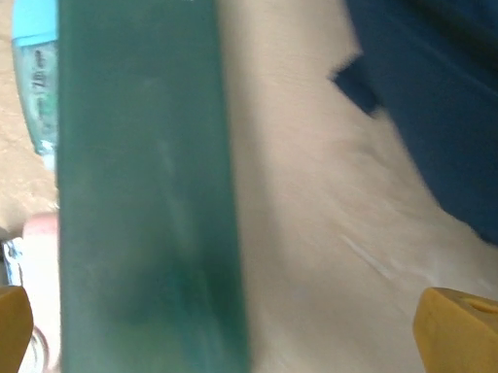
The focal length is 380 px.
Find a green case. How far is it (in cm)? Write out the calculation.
Pixel: (154, 170)
Edges: (57, 173), (230, 169)
Size in the image = sqrt((230 - 57)**2 + (173 - 169)**2) = 173 px
True size ~ 6.8 cm
Distance = focal length * true size / size in the image = 380 * 6.8 / 173 = 14.9 cm
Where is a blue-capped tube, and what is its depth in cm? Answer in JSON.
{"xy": [37, 83], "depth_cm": 16.9}
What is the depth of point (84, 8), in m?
0.165
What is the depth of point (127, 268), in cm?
14.2
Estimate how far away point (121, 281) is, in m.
0.141
